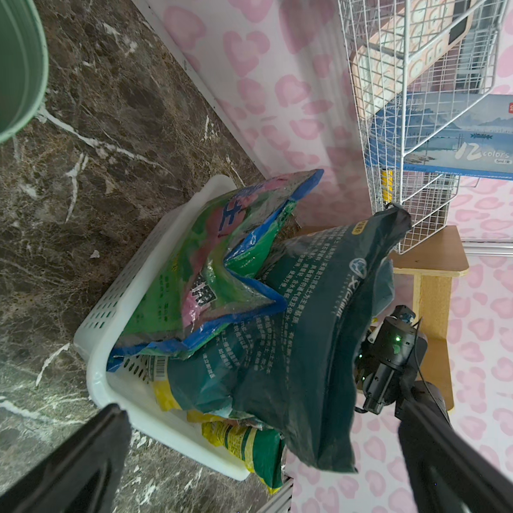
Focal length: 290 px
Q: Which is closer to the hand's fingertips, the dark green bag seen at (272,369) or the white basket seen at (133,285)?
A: the dark green bag
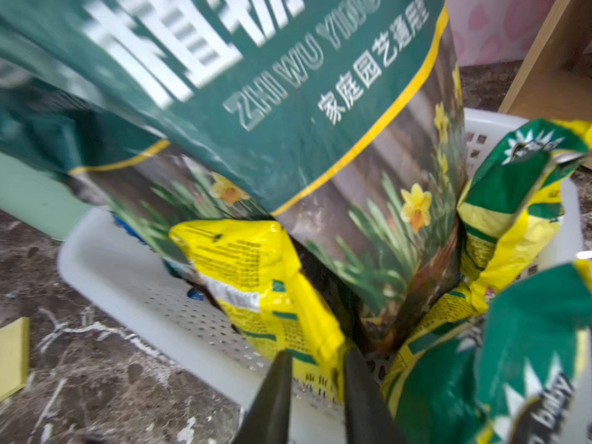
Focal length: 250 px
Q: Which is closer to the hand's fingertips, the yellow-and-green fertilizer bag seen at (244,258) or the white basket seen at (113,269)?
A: the yellow-and-green fertilizer bag
